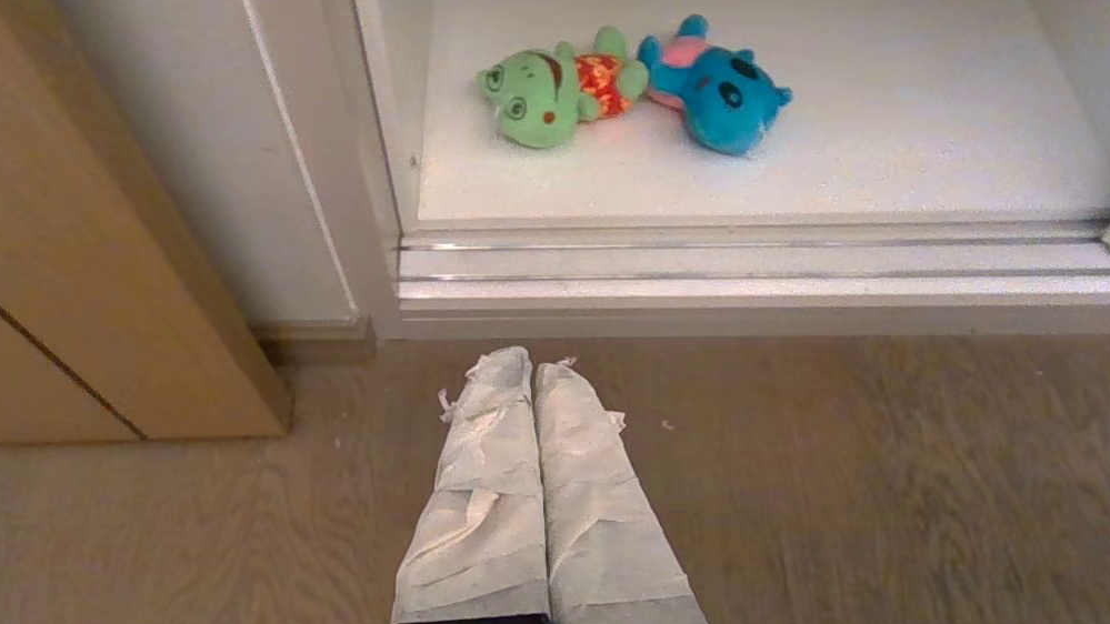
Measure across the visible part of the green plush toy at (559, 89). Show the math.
Physical size ≈ 16.7 cm
Endpoints: (499, 115), (631, 60)
Apparent size = √((631 − 499)² + (115 − 60)²) = 143 px
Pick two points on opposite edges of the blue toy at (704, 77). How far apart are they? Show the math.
Physical size ≈ 15.3 cm
Endpoints: (669, 44), (764, 134)
Apparent size = √((764 − 669)² + (134 − 44)²) = 131 px
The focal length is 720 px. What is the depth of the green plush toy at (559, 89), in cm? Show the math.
Distance from the camera = focal length × physical size / apparent size = 720 × 16.7 / 143 = 84.1 cm
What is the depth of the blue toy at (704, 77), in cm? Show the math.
Distance from the camera = focal length × physical size / apparent size = 720 × 15.3 / 131 = 84.1 cm
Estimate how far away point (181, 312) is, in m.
0.561
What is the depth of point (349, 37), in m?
0.558
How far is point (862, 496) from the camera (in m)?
0.735
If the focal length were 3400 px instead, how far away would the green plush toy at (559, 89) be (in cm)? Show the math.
Distance from the camera = focal length × physical size / apparent size = 3400 × 16.7 / 143 = 397.1 cm
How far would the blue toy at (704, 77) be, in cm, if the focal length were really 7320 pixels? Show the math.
Distance from the camera = focal length × physical size / apparent size = 7320 × 15.3 / 131 = 854.9 cm
